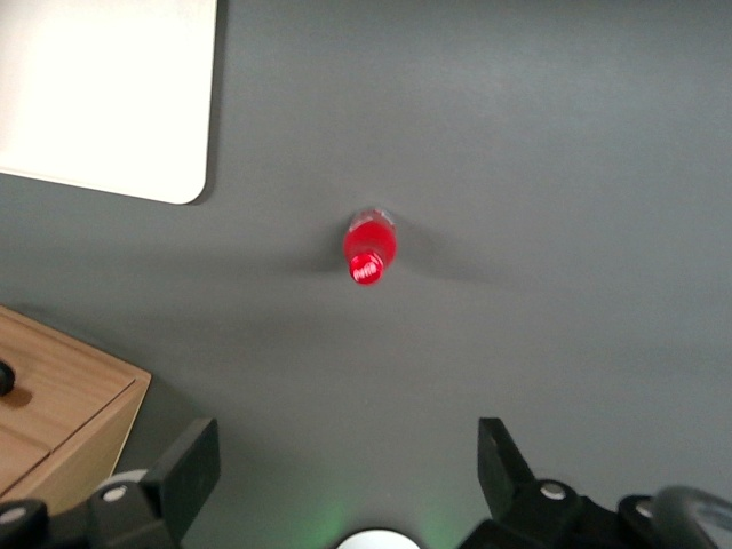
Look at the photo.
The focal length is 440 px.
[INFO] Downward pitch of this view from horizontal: 74°
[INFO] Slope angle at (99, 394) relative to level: 82°
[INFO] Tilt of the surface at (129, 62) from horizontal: 1°
